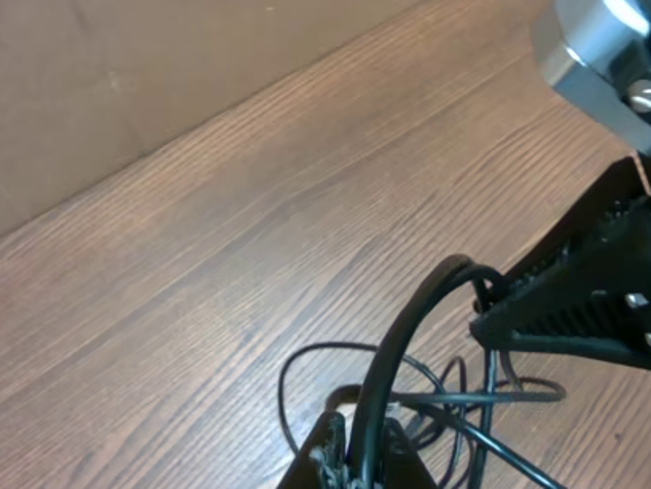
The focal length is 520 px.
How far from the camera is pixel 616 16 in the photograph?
10.7cm

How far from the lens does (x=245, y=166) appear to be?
63.6 centimetres

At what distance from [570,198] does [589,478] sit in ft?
1.069

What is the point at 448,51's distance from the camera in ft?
2.421

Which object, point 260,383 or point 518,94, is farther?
point 518,94

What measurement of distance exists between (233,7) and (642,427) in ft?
2.021

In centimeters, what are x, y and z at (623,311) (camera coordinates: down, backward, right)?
(2.2, -16.5, 10.0)

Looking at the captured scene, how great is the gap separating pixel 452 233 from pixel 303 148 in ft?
0.694

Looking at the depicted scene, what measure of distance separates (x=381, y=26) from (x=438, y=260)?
38.4cm

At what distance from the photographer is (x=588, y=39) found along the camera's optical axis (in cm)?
11.2

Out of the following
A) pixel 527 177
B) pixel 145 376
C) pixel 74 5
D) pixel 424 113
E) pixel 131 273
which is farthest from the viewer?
pixel 424 113

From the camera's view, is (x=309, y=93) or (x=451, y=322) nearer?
(x=451, y=322)

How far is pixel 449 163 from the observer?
2.114 feet

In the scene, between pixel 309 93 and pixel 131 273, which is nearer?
pixel 131 273

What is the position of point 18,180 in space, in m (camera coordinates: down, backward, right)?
(-0.065, -0.552, -0.311)

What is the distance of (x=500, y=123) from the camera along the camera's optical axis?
678 millimetres

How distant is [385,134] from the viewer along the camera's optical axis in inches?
26.13

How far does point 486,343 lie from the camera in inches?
7.88

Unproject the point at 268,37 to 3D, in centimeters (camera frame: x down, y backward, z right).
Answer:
(-24.9, -63.5, -6.7)

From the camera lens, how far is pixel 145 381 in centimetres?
51.4

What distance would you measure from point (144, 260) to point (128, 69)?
197 millimetres

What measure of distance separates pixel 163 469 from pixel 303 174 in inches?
13.74

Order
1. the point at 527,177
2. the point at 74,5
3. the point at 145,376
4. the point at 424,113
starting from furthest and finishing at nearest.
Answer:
the point at 424,113
the point at 527,177
the point at 145,376
the point at 74,5
